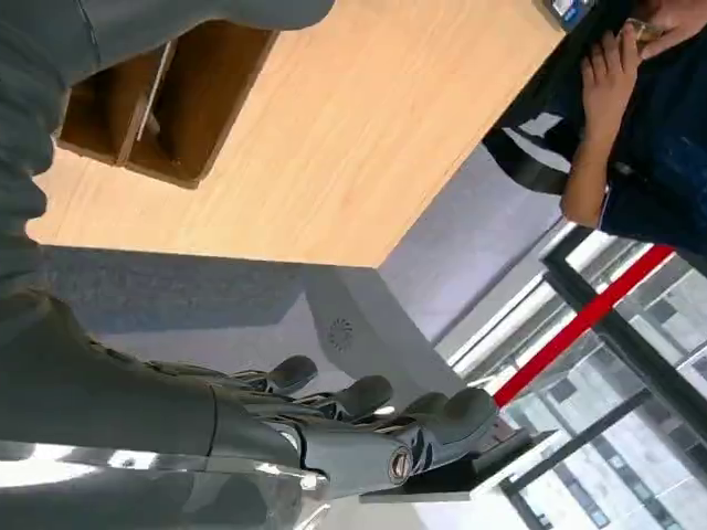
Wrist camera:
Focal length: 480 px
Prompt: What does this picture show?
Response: A dark robotic hand is held beside a light wooden table with a brown divided container on it, while a person in dark clothes stands near a large window.

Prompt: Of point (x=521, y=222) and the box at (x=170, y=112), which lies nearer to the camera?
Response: box at (x=170, y=112)

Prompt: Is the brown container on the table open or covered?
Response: Open at the top

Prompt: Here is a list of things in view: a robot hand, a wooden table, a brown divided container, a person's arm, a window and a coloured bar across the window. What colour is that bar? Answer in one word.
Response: Red

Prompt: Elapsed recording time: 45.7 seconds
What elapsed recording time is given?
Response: 45.7 seconds

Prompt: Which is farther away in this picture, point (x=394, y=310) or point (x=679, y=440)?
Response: point (x=679, y=440)

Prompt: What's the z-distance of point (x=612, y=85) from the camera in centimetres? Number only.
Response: 78.4

